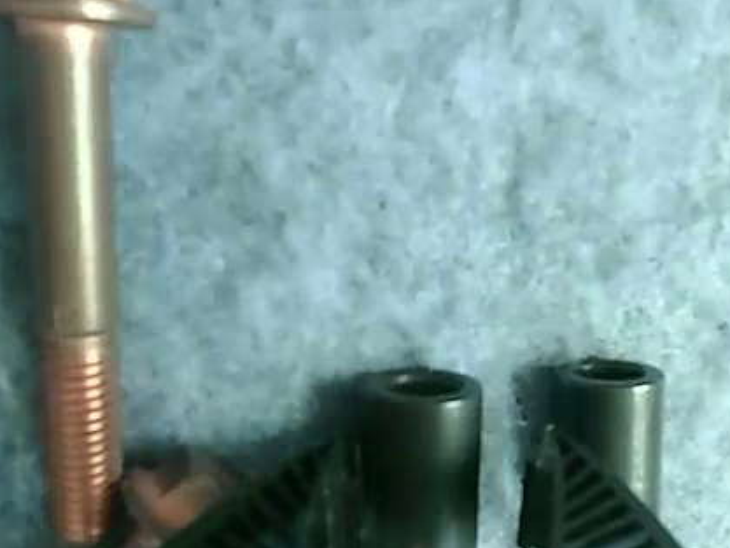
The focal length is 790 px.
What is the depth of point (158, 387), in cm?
11.0
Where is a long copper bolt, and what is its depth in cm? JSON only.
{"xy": [77, 235], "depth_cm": 9.5}
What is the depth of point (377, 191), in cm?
11.7
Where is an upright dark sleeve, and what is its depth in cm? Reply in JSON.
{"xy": [421, 489], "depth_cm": 10.9}
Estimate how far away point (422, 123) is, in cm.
11.8
